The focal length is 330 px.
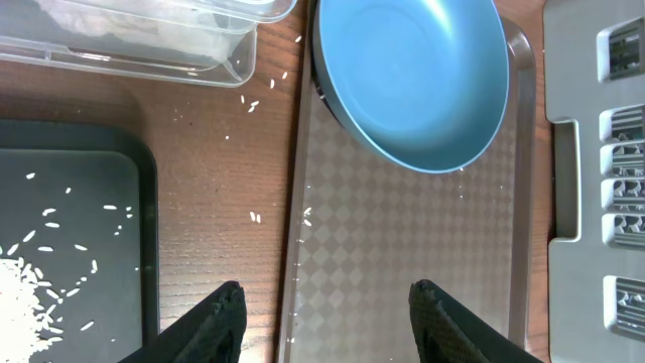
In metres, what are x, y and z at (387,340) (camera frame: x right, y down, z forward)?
(0.057, 0.145, 0.298)

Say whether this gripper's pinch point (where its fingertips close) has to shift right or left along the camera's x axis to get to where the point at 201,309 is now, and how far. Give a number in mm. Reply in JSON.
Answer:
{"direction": "left", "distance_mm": 27}

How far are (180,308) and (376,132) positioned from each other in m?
0.205

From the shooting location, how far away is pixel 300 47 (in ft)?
0.872

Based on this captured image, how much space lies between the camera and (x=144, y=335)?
207 millimetres

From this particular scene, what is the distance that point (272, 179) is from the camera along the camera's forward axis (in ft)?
0.828

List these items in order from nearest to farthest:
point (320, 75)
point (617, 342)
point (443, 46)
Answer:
1. point (320, 75)
2. point (443, 46)
3. point (617, 342)

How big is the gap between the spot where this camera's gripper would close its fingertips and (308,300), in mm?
178

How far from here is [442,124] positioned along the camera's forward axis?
0.322 m

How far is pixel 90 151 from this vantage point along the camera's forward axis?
0.196 metres

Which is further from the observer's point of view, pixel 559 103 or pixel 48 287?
pixel 559 103

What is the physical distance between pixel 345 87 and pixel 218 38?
0.117m

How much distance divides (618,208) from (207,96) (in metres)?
0.440

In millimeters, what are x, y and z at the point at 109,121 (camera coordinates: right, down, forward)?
(-135, -38, 204)

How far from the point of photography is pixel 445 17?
0.317 meters

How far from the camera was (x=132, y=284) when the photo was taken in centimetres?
20.5

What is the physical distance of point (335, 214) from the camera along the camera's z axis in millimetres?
275

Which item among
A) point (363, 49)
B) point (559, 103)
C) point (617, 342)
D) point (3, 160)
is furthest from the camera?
point (559, 103)

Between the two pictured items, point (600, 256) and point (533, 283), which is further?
point (533, 283)

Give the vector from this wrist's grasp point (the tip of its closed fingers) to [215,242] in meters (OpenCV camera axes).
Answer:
(-0.077, 0.009, 0.136)

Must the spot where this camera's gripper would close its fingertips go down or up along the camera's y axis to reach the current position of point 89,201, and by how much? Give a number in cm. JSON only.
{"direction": "up", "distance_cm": 2.2}

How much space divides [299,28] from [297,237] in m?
0.168

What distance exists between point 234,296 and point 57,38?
0.194 m

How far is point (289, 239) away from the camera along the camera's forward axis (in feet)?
0.831

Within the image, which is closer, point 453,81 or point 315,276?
point 315,276

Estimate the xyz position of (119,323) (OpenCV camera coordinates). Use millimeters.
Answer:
(-128, 88, 201)

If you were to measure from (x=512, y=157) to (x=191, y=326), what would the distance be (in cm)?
41.4
